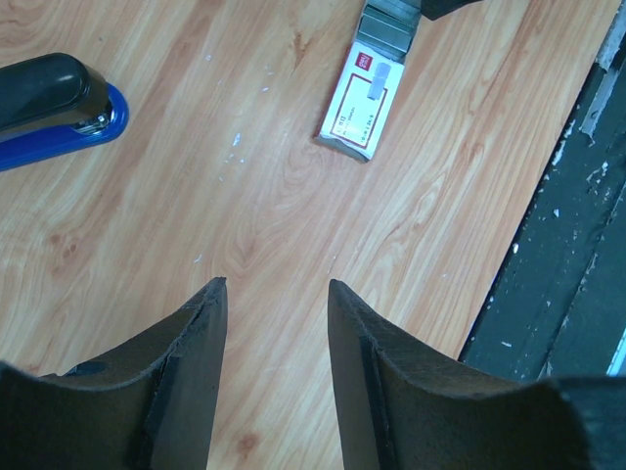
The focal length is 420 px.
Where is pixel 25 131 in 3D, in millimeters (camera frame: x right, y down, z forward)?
(-142, -51, 197)

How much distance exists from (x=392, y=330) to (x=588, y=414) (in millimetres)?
68

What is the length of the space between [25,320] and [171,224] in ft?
0.335

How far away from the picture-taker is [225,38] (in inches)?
10.44

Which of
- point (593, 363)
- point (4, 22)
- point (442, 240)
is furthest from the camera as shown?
point (593, 363)

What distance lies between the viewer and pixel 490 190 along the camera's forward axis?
12.56 inches

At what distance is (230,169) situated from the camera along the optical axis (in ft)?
0.878

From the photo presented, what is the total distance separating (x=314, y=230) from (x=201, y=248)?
0.075 m

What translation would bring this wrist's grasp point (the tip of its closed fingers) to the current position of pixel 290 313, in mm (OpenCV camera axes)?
(-3, 33, 131)

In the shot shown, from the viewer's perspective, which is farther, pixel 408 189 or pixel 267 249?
pixel 408 189

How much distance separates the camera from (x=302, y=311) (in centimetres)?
28.2

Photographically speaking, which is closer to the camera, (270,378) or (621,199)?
(270,378)

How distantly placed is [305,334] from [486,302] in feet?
0.455

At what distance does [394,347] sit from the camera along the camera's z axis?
9.0cm

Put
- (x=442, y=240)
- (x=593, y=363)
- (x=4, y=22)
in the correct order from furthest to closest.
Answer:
(x=593, y=363)
(x=442, y=240)
(x=4, y=22)

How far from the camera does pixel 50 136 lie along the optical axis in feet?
0.758

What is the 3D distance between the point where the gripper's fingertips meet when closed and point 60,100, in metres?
0.137

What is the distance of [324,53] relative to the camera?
11.14 inches

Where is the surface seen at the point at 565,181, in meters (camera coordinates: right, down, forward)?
(0.191, -0.040, 0.335)

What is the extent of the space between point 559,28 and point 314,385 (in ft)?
1.050

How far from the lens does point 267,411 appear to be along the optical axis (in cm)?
27.7

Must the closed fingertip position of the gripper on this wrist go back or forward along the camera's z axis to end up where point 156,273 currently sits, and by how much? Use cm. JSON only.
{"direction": "forward", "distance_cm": 10.7}

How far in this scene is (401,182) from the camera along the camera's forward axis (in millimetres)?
300

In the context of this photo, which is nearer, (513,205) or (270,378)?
(270,378)

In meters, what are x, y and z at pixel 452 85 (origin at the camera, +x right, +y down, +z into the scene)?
(0.098, -0.106, 0.309)

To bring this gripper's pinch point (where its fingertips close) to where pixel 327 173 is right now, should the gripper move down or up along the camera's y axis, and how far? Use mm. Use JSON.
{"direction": "up", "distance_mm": 60}

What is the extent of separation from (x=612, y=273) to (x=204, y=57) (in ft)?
1.120
